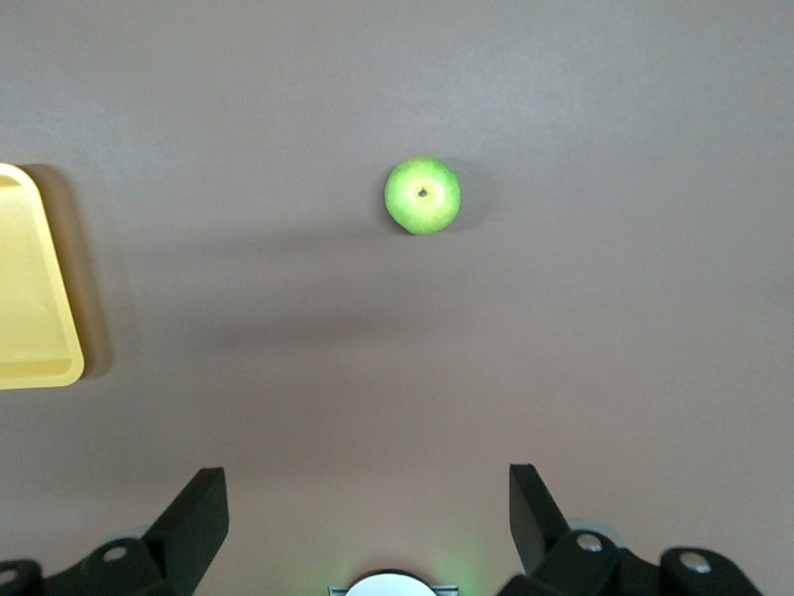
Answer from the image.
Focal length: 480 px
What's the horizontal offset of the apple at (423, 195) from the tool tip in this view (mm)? 37 millimetres right
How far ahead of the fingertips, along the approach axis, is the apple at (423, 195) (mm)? Approx. 327 millimetres
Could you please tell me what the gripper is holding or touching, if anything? The gripper isn't holding anything; its jaws are open and empty.
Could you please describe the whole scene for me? A green apple sits on a plain greyish surface, with part of a yellow tray visible at the left edge. Two black gripper fingers reach in from the bottom, with a rounded white part between them. Soft shadows fall across the surface.
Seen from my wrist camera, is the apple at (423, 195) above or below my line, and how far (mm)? 126 millimetres up
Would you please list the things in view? A green apple, a yellow tray, and black gripper fingers.
